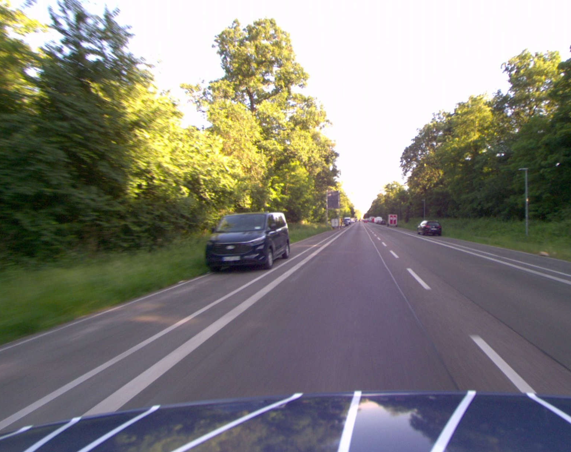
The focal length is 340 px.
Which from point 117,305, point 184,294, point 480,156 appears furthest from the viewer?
point 480,156

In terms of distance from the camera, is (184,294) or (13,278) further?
(13,278)

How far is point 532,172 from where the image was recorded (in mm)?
25371

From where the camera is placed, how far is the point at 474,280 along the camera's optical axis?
793 cm

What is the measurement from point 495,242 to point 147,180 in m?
19.4

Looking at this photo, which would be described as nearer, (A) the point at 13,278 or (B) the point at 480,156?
(A) the point at 13,278

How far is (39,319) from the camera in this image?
6819 millimetres

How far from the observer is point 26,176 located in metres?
11.6

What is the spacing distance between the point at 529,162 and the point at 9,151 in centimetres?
3090

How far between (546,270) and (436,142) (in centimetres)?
6316

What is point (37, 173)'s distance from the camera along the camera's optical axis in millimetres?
11857

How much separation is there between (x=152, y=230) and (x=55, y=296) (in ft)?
34.5

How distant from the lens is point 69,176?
14.2 m

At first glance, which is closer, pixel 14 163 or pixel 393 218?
pixel 14 163

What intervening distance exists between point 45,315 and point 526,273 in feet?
37.2

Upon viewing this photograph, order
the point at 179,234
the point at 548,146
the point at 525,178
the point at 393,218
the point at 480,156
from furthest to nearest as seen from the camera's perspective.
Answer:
the point at 393,218
the point at 480,156
the point at 525,178
the point at 548,146
the point at 179,234

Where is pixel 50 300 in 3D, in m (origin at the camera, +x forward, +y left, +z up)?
(7.72, 4.37, -1.43)

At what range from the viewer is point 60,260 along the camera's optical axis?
13.6 meters

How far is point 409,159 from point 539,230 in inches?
1930

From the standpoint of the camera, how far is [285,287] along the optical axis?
347 inches

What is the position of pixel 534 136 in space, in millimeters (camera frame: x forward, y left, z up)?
(25562, -21958, 7881)

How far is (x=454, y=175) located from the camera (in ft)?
133

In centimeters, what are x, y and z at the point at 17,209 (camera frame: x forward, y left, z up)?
(1425, 903, 58)
